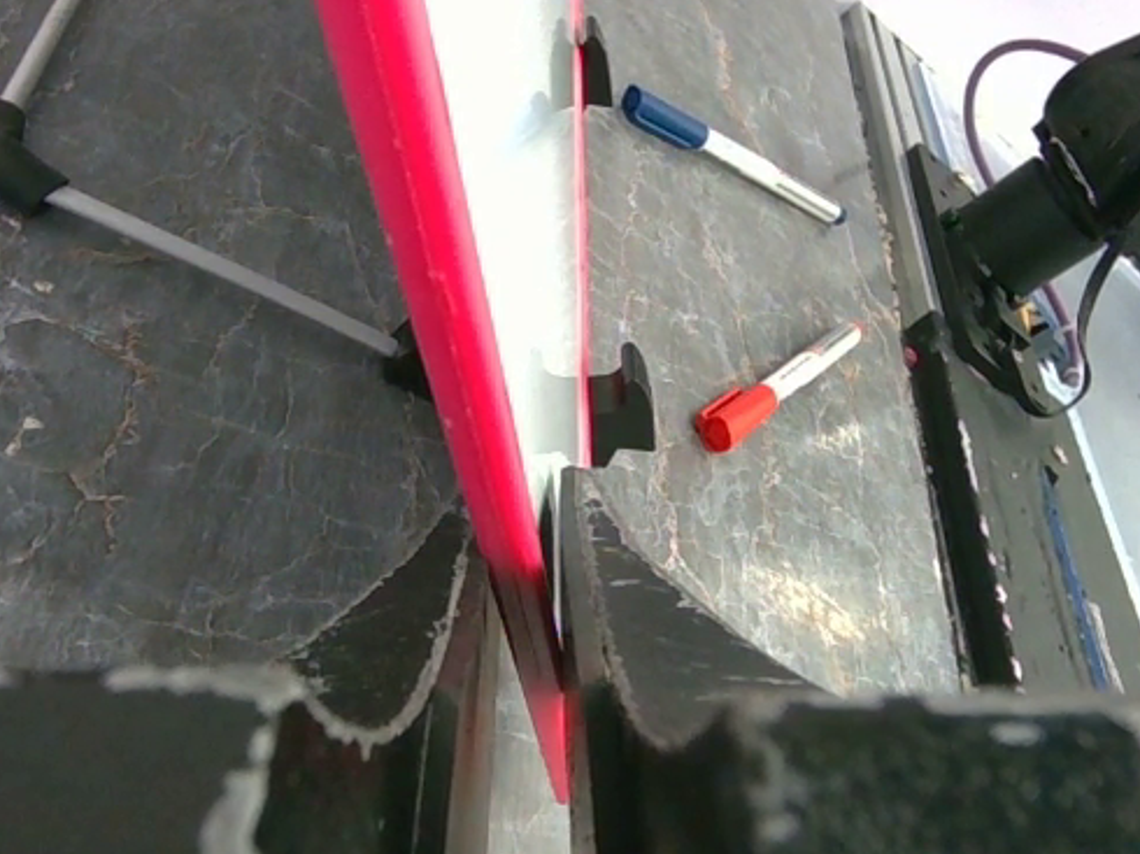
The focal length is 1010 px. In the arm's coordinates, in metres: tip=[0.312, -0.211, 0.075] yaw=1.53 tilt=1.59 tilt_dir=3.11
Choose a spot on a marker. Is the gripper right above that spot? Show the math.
Marker: at (654, 115)
Spot straight below the gripper: (322, 660)
Offset right in the picture ≈ 0.107 m
Offset up in the picture ≈ 0.262 m
Picture right, in the arm's axes = (cos(yaw), sin(yaw)) = (cos(1.53), sin(1.53)) = (0.041, 0.999)
Picture up, in the arm's axes = (-sin(yaw), cos(yaw)) = (-0.999, 0.041)
Move = offset right × picture right + offset up × picture up = 0.107 × (0.041, 0.999) + 0.262 × (-0.999, 0.041) = (-0.257, 0.118) m
Target = tip + move = (0.312, -0.211) + (-0.257, 0.118) = (0.055, -0.093) m
Distance to move = √((-0.257)² + 0.118²) = 0.283 m
Lined up (within 0.02 m)? 0.283 ≥ 0.02, so no
